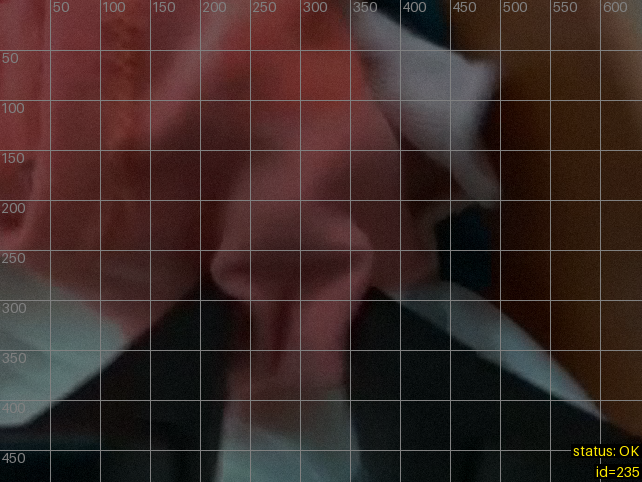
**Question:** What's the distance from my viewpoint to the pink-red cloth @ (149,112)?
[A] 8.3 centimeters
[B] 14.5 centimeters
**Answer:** [A]

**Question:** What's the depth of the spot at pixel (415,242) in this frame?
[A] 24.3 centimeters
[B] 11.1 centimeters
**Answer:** [B]

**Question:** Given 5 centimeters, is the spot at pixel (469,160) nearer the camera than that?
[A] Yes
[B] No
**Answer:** [B]

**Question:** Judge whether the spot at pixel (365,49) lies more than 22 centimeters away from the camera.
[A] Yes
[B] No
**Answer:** [B]

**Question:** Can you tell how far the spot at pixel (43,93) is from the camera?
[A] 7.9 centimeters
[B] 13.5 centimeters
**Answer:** [A]

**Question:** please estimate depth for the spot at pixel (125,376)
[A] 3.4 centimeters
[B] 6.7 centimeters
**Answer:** [B]

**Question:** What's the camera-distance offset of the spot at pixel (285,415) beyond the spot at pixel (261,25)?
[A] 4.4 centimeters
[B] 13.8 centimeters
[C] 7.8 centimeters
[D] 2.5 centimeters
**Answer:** [D]

